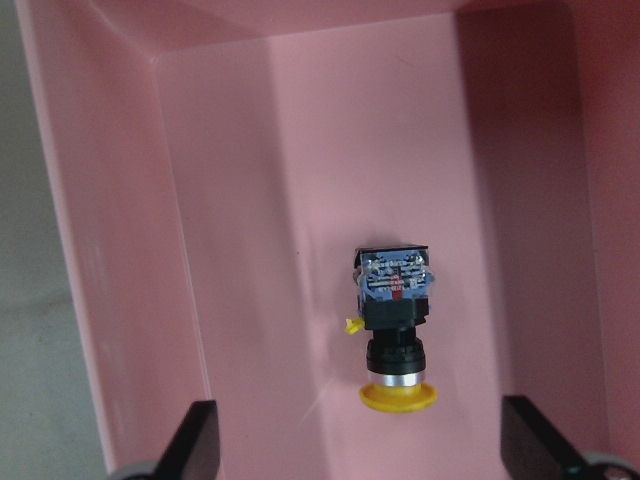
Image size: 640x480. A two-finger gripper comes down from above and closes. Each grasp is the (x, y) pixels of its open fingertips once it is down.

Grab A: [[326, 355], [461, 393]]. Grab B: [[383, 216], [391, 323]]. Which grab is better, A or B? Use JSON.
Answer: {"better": "A", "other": "finger_hits_object"}

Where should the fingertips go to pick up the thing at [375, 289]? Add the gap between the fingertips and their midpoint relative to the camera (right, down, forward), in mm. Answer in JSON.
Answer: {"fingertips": [[323, 324], [442, 313]], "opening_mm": 62, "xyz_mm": [32, 40, 239]}

